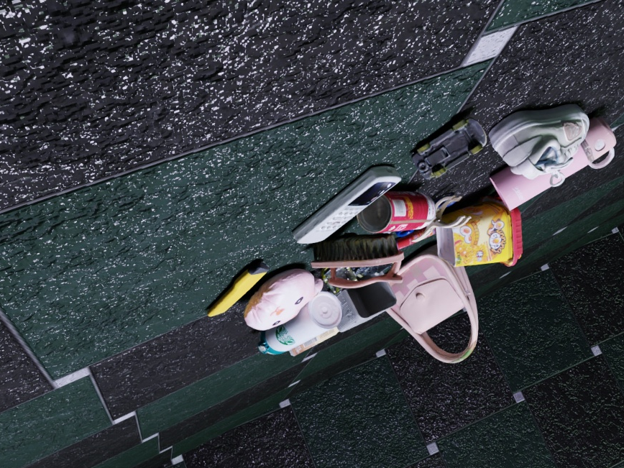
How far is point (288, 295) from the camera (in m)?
0.982
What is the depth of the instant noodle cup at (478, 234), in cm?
115.2
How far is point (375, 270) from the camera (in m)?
1.143
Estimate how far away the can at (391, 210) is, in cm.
88.1
